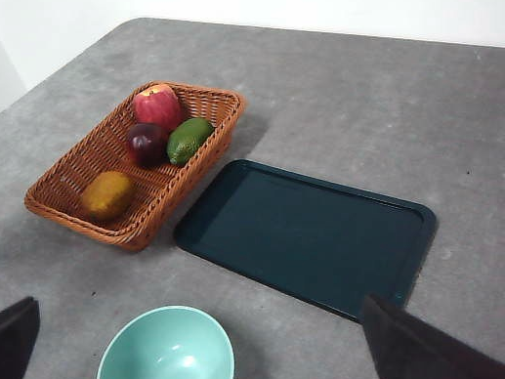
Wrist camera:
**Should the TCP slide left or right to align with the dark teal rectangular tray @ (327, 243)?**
right

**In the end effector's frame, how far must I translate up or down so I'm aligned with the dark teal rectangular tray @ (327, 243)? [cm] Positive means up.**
-14.7

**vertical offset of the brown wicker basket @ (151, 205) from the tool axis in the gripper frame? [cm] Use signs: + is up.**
-11.4

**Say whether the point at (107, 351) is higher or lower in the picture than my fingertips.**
lower

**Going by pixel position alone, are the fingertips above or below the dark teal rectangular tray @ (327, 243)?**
below

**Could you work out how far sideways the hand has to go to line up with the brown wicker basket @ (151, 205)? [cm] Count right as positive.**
-5.6

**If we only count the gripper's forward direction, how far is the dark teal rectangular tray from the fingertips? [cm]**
33.7

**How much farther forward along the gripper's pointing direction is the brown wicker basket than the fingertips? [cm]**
36.9

